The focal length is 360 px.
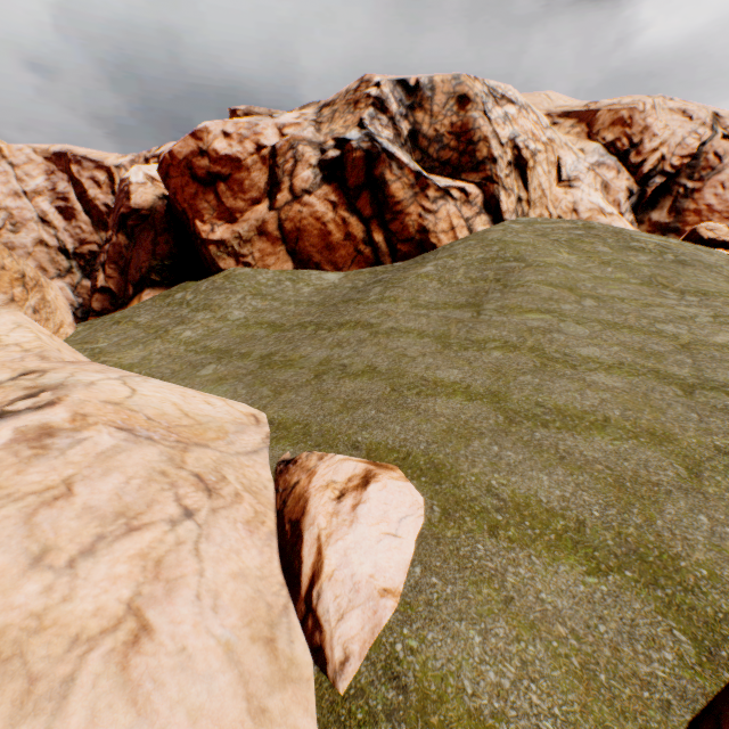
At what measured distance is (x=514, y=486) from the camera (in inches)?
244

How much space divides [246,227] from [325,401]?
69.4 ft

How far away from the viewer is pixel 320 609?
15.0 feet

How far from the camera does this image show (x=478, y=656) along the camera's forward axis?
3953 millimetres

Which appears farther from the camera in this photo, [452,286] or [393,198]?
[393,198]

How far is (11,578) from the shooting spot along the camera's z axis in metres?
4.09

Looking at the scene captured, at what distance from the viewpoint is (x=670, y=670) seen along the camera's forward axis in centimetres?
383

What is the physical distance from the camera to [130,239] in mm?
32500

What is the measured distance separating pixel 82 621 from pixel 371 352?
31.6 feet

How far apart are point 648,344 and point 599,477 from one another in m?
6.73

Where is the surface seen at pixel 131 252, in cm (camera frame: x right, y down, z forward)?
(-2073, -998, 3244)

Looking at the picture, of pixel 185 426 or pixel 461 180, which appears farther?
pixel 461 180

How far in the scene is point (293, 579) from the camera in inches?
202

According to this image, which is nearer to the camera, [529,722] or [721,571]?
[529,722]

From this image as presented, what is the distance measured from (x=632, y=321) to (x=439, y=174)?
65.9ft

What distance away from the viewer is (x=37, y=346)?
1196 cm

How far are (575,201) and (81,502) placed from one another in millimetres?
41153

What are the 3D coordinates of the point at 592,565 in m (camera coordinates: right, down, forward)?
(3.06, 2.69, 4.88)

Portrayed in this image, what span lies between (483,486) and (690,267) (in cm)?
2011

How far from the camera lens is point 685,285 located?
15516mm

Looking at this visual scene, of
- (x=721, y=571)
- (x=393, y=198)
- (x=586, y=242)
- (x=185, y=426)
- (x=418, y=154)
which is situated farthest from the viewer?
(x=418, y=154)

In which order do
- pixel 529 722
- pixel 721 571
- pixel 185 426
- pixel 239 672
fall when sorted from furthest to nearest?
pixel 185 426 > pixel 721 571 > pixel 239 672 > pixel 529 722

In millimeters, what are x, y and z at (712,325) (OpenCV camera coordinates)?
(11494, -1298, 12039)
